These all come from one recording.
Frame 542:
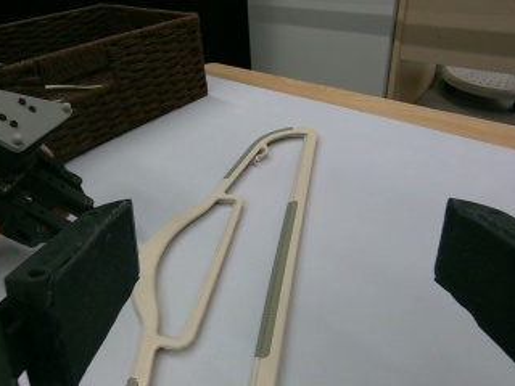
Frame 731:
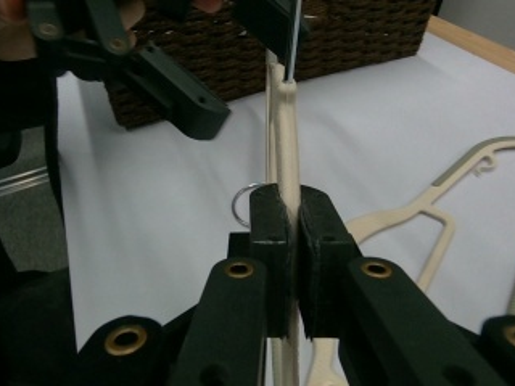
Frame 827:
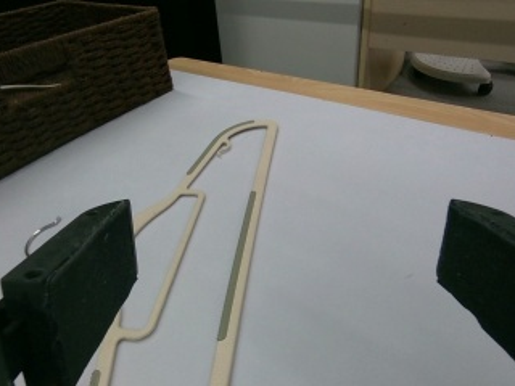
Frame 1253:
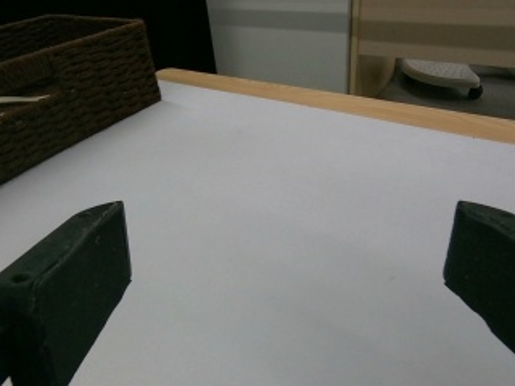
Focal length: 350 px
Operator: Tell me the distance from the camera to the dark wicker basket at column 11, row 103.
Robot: 39.3 centimeters
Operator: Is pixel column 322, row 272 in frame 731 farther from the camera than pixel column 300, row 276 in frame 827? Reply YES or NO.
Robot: NO
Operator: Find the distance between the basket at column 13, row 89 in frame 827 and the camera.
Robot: 38.7 centimeters
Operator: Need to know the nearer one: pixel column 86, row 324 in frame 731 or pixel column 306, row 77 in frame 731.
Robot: Pixel column 86, row 324 in frame 731
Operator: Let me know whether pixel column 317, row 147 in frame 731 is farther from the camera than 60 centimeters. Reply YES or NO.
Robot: NO
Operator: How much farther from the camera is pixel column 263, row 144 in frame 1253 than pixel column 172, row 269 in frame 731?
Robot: 17.1 centimeters
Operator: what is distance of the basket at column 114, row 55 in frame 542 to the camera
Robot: 42.1 centimeters
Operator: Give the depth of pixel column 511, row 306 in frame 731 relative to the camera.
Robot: 21.3 centimeters
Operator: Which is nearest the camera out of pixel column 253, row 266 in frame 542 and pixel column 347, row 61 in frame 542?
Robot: Pixel column 253, row 266 in frame 542
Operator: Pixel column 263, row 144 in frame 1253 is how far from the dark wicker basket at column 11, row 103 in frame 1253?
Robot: 29.0 centimeters
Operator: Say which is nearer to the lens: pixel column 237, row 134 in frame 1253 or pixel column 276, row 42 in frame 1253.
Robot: Pixel column 237, row 134 in frame 1253
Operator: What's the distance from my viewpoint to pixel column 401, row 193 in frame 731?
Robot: 28.3 centimeters
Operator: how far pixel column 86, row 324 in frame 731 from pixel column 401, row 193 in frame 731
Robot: 24.6 centimeters
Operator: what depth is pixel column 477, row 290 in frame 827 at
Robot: 8.5 centimeters
